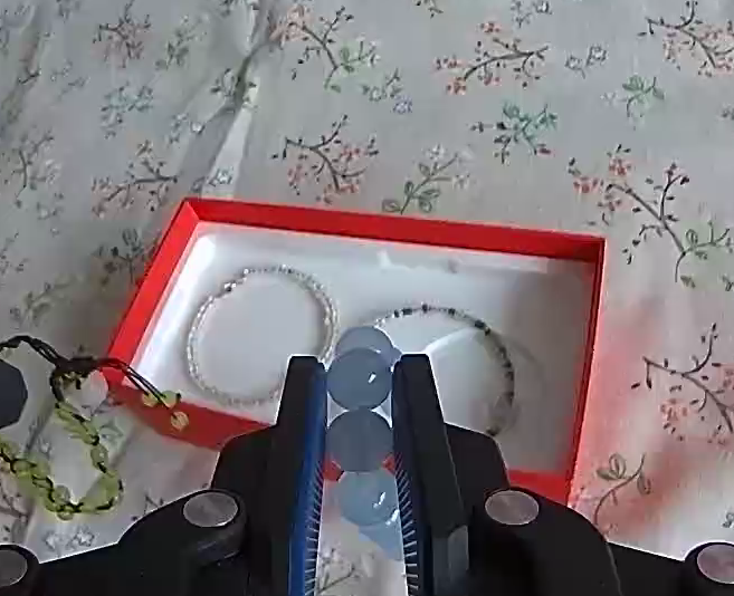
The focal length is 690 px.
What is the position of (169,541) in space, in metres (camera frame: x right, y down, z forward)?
(-0.022, 0.029, 0.074)

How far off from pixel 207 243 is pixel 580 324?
0.160 metres

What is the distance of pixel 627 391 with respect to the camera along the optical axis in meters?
0.260

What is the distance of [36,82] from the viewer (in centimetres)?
47.5

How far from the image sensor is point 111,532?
0.900ft

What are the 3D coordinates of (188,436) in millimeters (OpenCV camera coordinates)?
(-74, 60, 280)

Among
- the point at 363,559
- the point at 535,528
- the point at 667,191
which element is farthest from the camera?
the point at 667,191

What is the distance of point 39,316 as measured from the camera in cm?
33.9

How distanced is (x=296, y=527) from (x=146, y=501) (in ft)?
0.734

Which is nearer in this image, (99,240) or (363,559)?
(363,559)

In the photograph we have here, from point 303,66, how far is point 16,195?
203 millimetres

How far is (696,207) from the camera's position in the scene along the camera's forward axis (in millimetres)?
289

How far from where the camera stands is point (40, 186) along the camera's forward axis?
1.298 ft

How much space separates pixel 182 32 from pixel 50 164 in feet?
0.411

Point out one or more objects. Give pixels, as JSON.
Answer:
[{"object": "pale blue bead bracelet", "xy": [362, 439]}]

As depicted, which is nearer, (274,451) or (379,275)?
(274,451)

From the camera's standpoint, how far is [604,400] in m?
0.262

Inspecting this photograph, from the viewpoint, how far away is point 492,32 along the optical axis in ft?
1.187
